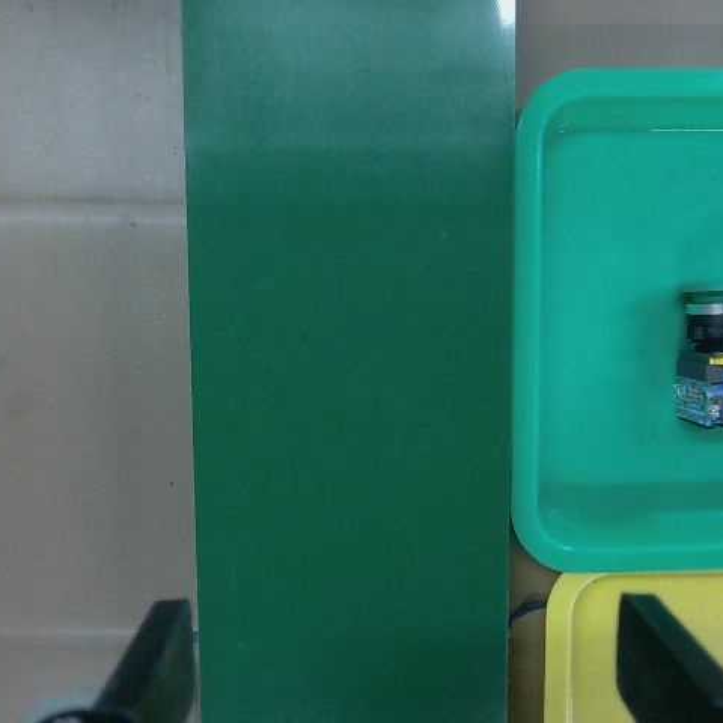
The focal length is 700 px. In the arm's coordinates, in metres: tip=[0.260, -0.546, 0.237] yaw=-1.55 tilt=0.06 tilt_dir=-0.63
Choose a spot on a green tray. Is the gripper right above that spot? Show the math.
Green tray: pixel (666, 181)
Going straight down, the gripper lands at: (364, 469)
Gap right in the picture ≈ 0.174 m
Gap up in the picture ≈ 0.145 m
Picture right, in the arm's axes = (cos(yaw), sin(yaw)) = (cos(-1.55), sin(-1.55)) = (0.021, -1.000)
Picture up, in the arm's axes = (-sin(yaw), cos(yaw)) = (1.000, 0.021)
Move = gap right * picture right + gap up * picture up = 0.174 * (0.021, -1.000) + 0.145 * (1.000, 0.021) = (0.149, -0.171) m
Goal = tip + move = (0.260, -0.546) + (0.149, -0.171) = (0.409, -0.717) m
Length of the move = sqrt(0.149^2 + (-0.171)^2) = 0.227 m
Lined up (within 0.02 m)? 0.227 >= 0.02, so no
